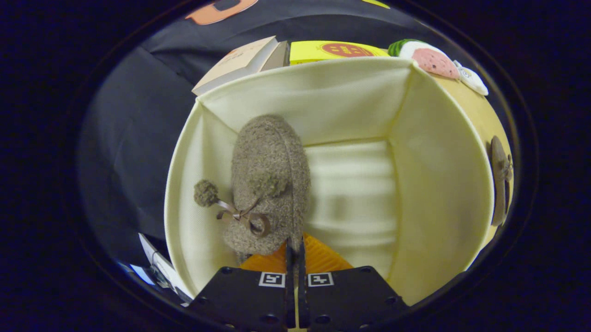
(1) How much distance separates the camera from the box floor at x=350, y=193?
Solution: 175 mm.
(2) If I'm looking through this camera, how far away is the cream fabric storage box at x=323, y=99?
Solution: 111 mm.
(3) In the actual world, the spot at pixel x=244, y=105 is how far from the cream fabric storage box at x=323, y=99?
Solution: 68 mm.
